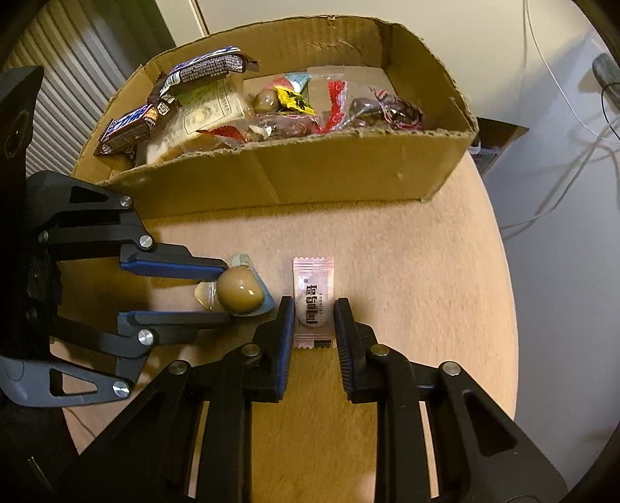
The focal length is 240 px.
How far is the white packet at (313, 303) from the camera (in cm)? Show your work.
Actual span: about 4.8 cm
Edges: (313, 257), (314, 347)
Span in pixels = sqrt((314 - 313)^2 + (347 - 257)^2) = 90 px
Distance = focal length * actual span / span in pixels = 240 * 4.8 / 90 = 12.8 cm
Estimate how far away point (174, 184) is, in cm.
10.5
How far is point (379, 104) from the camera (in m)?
0.108
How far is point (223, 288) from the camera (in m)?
0.115
